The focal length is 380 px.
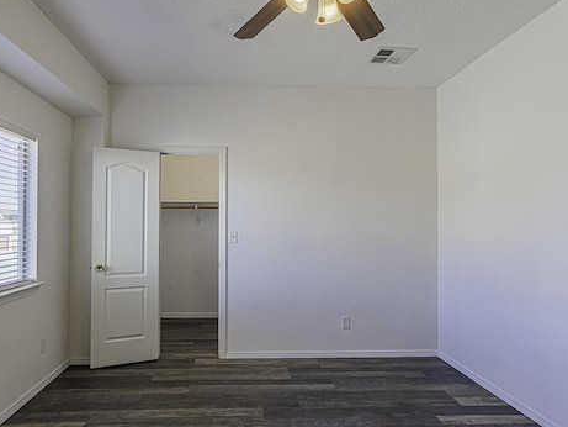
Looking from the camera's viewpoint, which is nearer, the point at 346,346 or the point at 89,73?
the point at 89,73

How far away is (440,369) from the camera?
3.52 metres

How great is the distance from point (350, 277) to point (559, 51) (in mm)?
2343

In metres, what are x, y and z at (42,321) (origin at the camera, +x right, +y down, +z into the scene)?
(-1.95, 0.87, 2.89)

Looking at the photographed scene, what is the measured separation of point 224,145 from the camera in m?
3.67

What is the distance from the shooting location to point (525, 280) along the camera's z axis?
2742 mm

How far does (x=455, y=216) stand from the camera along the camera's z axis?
3.62 meters

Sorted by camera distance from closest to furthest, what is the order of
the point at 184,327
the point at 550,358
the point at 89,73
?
1. the point at 550,358
2. the point at 89,73
3. the point at 184,327

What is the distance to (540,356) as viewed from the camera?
261 centimetres

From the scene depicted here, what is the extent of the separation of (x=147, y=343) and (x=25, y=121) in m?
2.17

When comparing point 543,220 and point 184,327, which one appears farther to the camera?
point 184,327

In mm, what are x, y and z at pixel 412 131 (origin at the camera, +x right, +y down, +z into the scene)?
(1277, -822, 3904)

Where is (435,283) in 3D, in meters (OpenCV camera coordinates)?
(1.51, 0.70, 3.89)

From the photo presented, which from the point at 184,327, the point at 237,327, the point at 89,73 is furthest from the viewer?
the point at 184,327

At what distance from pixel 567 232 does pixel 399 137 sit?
181 cm

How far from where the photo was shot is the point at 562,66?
247 cm

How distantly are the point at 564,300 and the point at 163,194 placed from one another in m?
4.34

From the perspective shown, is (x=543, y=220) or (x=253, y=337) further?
(x=253, y=337)

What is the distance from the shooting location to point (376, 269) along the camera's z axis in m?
3.81

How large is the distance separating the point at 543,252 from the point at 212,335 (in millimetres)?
3336

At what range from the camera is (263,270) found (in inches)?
145

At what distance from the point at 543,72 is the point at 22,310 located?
3.95 meters

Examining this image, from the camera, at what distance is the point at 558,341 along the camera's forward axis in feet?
8.11
